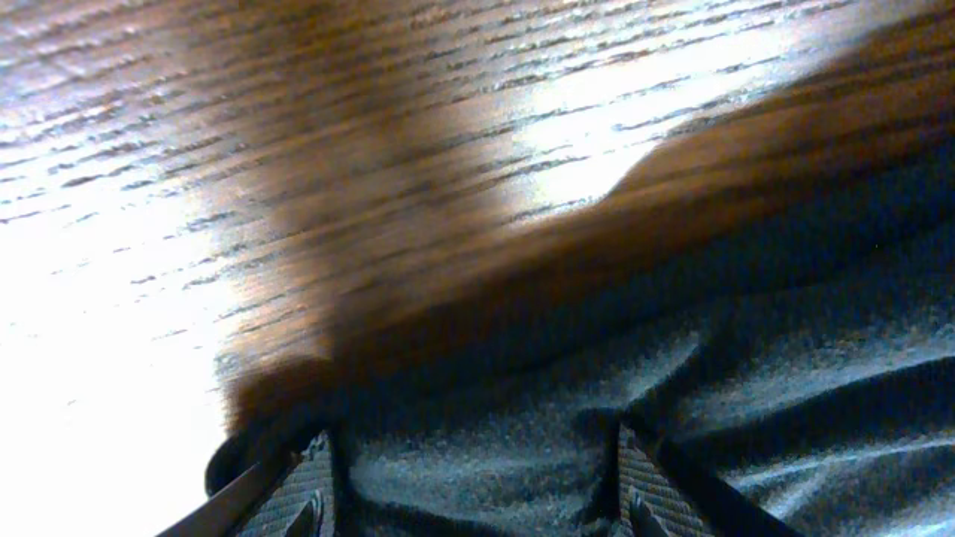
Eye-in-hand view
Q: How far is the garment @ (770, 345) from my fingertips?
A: 5.6 centimetres
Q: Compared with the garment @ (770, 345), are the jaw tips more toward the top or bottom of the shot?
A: bottom
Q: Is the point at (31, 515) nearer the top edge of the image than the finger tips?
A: no
